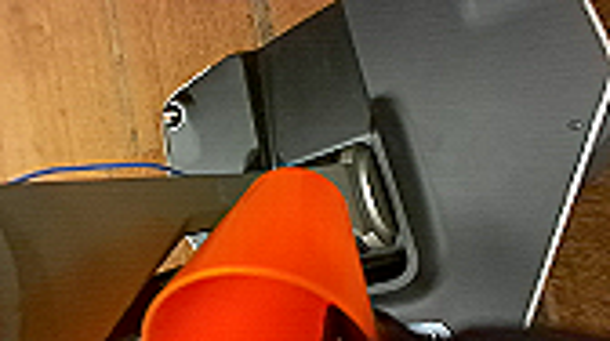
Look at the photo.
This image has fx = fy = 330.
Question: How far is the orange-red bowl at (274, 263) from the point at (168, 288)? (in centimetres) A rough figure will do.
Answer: About 3 cm

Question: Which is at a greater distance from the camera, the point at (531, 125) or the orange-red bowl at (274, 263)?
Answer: The point at (531, 125)

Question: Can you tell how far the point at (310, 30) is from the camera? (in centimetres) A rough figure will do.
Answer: About 54 cm

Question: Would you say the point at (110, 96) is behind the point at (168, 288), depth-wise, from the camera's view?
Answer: Yes

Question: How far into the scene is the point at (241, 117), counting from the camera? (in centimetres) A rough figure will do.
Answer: About 55 cm

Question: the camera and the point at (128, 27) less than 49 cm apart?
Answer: No

